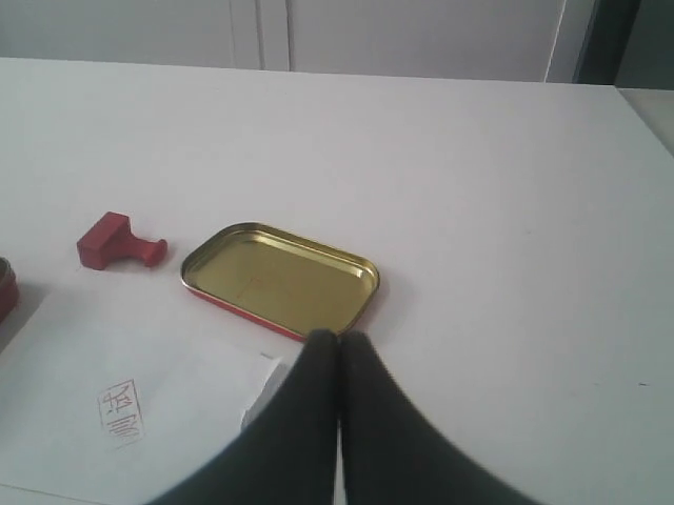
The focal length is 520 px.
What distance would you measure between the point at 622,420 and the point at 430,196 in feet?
0.77

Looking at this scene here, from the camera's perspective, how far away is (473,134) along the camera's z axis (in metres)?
0.56

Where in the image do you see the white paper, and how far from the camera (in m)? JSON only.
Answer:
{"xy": [126, 416], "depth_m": 0.283}

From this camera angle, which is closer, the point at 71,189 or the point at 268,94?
the point at 71,189

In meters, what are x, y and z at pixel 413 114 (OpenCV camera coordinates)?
(0.090, -0.135, 0.602)

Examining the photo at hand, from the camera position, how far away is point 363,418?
77 mm

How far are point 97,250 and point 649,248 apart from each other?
0.41 metres

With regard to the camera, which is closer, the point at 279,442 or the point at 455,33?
the point at 279,442

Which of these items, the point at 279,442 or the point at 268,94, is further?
the point at 268,94

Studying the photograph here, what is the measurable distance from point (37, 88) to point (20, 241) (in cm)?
33.0

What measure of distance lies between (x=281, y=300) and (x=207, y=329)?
0.05 meters

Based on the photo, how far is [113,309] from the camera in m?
0.35

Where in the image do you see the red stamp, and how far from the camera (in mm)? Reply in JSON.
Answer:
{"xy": [118, 241], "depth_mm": 383}

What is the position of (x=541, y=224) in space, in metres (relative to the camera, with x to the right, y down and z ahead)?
(0.170, -0.005, 0.430)

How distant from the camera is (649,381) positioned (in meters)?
0.31

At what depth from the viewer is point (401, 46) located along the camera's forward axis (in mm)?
889

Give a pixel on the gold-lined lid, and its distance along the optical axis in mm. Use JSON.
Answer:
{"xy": [279, 279], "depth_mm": 368}

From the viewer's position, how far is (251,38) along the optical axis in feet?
2.97

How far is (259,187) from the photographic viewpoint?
0.47 m

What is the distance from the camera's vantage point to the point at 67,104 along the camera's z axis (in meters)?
0.61
